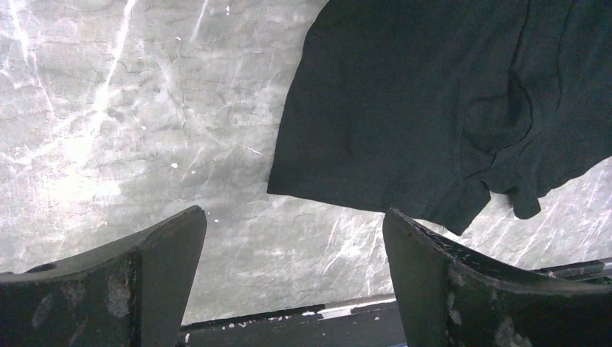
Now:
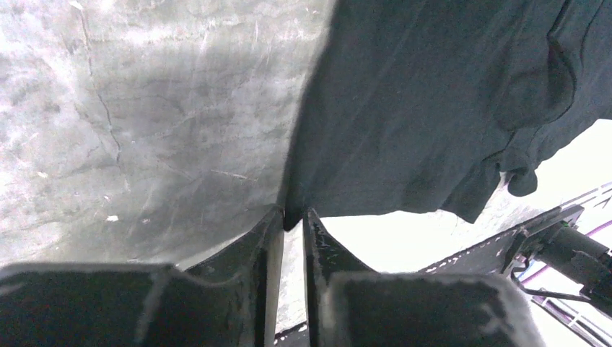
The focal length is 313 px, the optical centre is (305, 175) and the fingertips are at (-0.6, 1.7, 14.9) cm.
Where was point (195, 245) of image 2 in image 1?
[223, 199]
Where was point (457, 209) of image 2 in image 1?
[443, 220]
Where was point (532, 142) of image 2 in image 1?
[518, 162]
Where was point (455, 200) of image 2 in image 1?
[441, 212]
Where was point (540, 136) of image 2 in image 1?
[531, 159]
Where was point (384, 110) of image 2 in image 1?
[353, 117]
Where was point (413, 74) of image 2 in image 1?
[376, 92]
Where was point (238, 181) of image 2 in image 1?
[256, 156]
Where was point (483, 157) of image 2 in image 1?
[465, 175]
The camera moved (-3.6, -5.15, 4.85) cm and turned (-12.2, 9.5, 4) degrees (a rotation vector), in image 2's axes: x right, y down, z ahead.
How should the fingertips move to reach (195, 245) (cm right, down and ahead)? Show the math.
Same point in image 1: (223, 199)
Lens distortion: small
Without the rotation = (223, 199) rotated by (12.2, -9.5, -4) degrees = (163, 139)
Parallax in y = 139 - 245 = -106 px
Pixels from centre = 139 - 175 = -36 px
Depth = (focal length * move down - pixels from centre * move ahead) / parallax = (313 * (-5.15) - (-36) * 4.85) / (-106) = (-1611.95 - (-174.6)) / (-106) = -1437.35 / (-106) = 13.6 cm
Right of the camera = (x - centre x) * depth / focal length = (195 - 305) * 13.6 / 313 = -4.8 cm
Down from the camera = (y - centre y) * depth / focal length = (245 - 175) * 13.6 / 313 = 3.0 cm
From the fingertips = (right, down, depth) - fingertips = (-4.8, 3.0, 13.6) - (-0.6, 1.7, 14.9) = (-4.2, 1.3, -1.3) cm
Between the fingers? maybe
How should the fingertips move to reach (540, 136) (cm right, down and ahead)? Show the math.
Same point in image 1: (531, 159)
Lens distortion: small
Without the rotation = (531, 159) rotated by (12.2, -9.5, -4) degrees = (463, 82)
Parallax in x = 463 - 540 = -77 px
Pixels from centre = 463 - 305 = 158 px
Depth = (focal length * move right - pixels from centre * move ahead) / parallax = (313 * (-3.6) - 158 * 4.85) / (-77) = (-1126.8 - 766.3) / (-77) = -1893.1 / (-77) = 24.6 cm
Right of the camera ≈ 18.8 cm
Down from the camera ≈ -3.1 cm
From the fingertips = (right, down, depth) - fingertips = (18.8, -3.1, 24.6) - (-0.6, 1.7, 14.9) = (19.4, -4.8, 9.7) cm
Between the fingers? no
